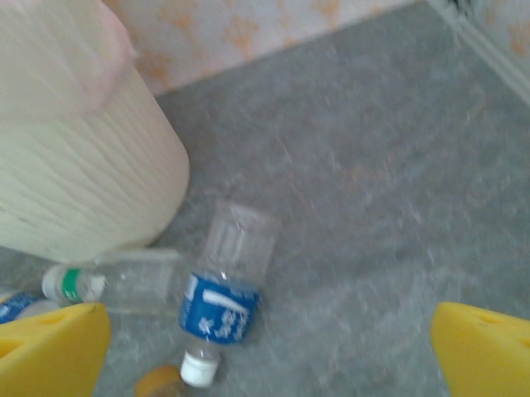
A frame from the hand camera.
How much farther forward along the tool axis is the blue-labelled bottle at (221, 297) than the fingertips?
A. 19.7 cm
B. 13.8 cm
B. 13.8 cm
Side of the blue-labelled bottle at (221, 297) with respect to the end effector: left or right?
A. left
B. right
A. left
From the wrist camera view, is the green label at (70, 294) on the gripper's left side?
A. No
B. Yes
B. Yes
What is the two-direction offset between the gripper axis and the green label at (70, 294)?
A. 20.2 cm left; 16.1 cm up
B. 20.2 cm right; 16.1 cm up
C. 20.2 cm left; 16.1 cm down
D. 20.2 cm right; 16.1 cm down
C. 20.2 cm left; 16.1 cm down
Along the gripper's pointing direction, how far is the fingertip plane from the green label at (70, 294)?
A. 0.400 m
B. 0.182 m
B. 0.182 m
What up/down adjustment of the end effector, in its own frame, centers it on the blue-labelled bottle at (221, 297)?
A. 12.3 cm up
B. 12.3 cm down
B. 12.3 cm down
